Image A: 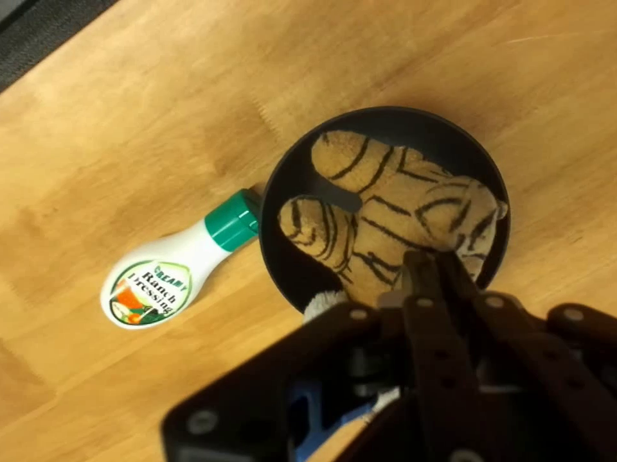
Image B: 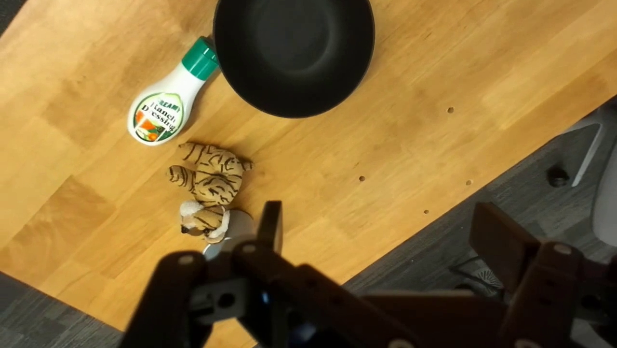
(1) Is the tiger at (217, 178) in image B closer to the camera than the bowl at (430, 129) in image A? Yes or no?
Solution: No.
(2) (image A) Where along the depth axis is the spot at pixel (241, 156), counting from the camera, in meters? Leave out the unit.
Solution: 0.371
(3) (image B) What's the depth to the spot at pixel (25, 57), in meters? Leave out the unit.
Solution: 0.417
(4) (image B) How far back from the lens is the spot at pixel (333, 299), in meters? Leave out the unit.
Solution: 0.085
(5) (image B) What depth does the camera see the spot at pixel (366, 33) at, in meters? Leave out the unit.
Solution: 0.384
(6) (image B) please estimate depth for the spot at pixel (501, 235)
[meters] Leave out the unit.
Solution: 0.136
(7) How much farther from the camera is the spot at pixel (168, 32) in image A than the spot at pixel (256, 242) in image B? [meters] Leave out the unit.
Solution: 0.221
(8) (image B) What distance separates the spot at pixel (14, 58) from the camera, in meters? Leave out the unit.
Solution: 0.417
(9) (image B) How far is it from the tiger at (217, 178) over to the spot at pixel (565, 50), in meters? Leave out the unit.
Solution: 0.485
